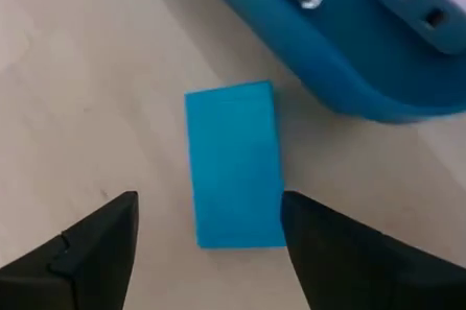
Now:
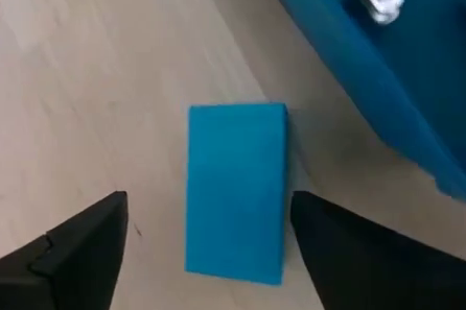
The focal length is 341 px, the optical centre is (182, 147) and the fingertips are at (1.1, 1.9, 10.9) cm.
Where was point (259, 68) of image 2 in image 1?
[218, 62]
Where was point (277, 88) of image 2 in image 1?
[236, 76]
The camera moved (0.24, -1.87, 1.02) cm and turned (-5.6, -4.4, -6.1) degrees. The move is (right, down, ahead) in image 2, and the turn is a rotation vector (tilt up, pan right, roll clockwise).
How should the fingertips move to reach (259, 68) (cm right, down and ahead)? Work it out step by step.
Same point in image 1: (218, 62)
Lens distortion: small
Without the rotation = (218, 62) rotated by (5.6, 4.4, 6.1) degrees = (257, 30)
Disparity in y = 30 - 68 = -38 px
Pixels from centre = 30 - 147 = -117 px
Depth = (focal length * move down - pixels from centre * move ahead) / disparity = (341 * (-1.87) - (-117) * 1.02) / (-38) = (-637.67 - (-119.34)) / (-38) = -518.33 / (-38) = 13.6 cm
Right of the camera = (x - centre x) * depth / focal length = (259 - 182) * 13.6 / 341 = 3.1 cm
Down from the camera = (y - centre y) * depth / focal length = (68 - 147) * 13.6 / 341 = -3.2 cm
From the fingertips = (right, down, depth) - fingertips = (3.1, -3.2, 13.6) - (1.1, 1.9, 10.9) = (2.0, -5.1, 2.7) cm
Between the fingers? no
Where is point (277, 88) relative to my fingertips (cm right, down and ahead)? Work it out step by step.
Same point in image 1: (236, 76)
Lens distortion: small
Without the rotation = (236, 76) rotated by (5.6, 4.4, 6.1) degrees = (274, 47)
Disparity in y = 47 - 88 = -41 px
Pixels from centre = 47 - 147 = -100 px
Depth = (focal length * move down - pixels from centre * move ahead) / disparity = (341 * (-1.87) - (-100) * 1.02) / (-41) = (-637.67 - (-102)) / (-41) = -535.67 / (-41) = 13.1 cm
Right of the camera = (x - centre x) * depth / focal length = (277 - 182) * 13.1 / 341 = 3.6 cm
Down from the camera = (y - centre y) * depth / focal length = (88 - 147) * 13.1 / 341 = -2.3 cm
From the fingertips = (right, down, depth) - fingertips = (3.6, -2.3, 13.1) - (1.1, 1.9, 10.9) = (2.5, -4.2, 2.2) cm
Between the fingers? no
